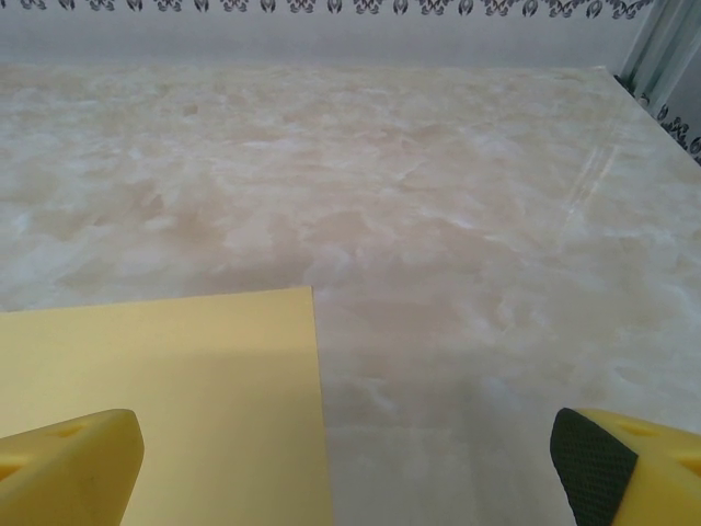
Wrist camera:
[INFO] distance from camera to the point at (684, 121): 36.7 centimetres.
[INFO] the point at (498, 175)/the point at (577, 373) closer to camera: The point at (577, 373).
[INFO] viewer distance to the sheet @ (165, 384): 18.3 centimetres.
[INFO] the point at (427, 281) vs the point at (146, 347) farther: The point at (427, 281).
[INFO] the point at (455, 192) z distance from camera: 27.6 centimetres.
[INFO] true distance the point at (498, 175) to the sheet @ (165, 384): 23.6 centimetres.
